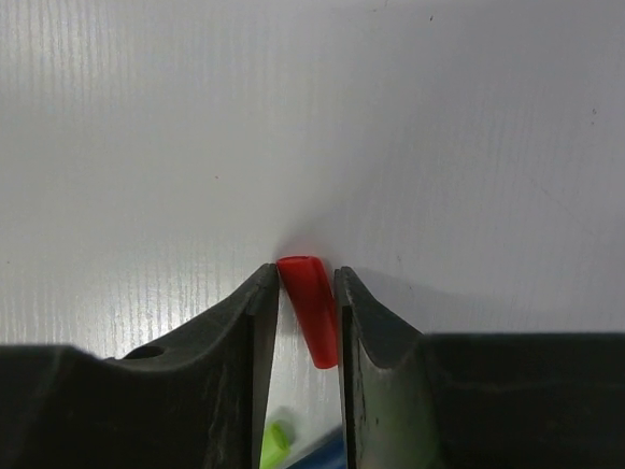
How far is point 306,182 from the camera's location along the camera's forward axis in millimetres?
145

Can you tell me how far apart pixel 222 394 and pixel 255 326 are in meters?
0.03

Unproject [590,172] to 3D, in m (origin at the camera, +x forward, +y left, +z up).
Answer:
(0.137, -0.092, 0.021)

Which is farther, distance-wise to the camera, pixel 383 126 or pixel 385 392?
pixel 383 126

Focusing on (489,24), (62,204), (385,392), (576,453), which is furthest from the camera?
(62,204)

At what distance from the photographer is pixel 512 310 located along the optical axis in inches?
5.83

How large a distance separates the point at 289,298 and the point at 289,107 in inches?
2.63

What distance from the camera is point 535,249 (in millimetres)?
143

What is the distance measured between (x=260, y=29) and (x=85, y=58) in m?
0.06

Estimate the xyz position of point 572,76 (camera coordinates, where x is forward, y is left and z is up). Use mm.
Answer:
(131, -83, 50)

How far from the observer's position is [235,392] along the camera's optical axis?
87mm

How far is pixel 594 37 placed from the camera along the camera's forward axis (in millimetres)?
128

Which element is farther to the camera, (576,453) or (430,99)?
(430,99)

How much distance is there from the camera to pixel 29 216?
0.16 meters

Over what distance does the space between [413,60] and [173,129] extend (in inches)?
3.29

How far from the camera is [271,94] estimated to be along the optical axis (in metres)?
0.14

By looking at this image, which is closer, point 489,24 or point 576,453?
point 576,453

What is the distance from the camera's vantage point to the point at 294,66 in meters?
0.14

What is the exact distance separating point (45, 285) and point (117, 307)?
2.9 cm

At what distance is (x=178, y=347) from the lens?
0.259 ft

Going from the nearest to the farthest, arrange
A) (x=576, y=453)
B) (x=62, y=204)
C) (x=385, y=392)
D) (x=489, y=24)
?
(x=576, y=453), (x=385, y=392), (x=489, y=24), (x=62, y=204)

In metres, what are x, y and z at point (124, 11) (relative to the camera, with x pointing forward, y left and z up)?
(0.139, 0.063, 0.074)

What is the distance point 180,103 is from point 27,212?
0.07 m
